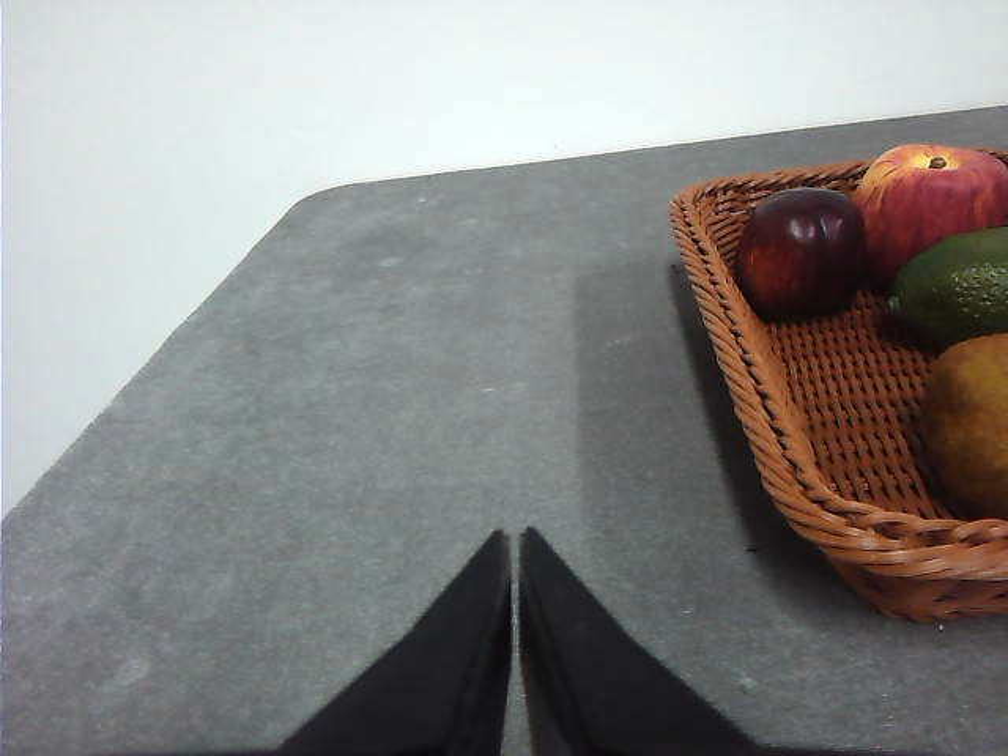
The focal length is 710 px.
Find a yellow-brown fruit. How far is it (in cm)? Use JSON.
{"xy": [970, 421], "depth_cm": 24.1}
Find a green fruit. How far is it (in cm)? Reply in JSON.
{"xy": [961, 282], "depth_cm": 30.4}
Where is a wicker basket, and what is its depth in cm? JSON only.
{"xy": [786, 426], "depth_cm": 23.4}
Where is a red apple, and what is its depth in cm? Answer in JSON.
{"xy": [931, 196], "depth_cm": 33.4}
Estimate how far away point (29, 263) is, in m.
0.778
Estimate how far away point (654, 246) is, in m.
0.500
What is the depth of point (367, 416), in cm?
37.0
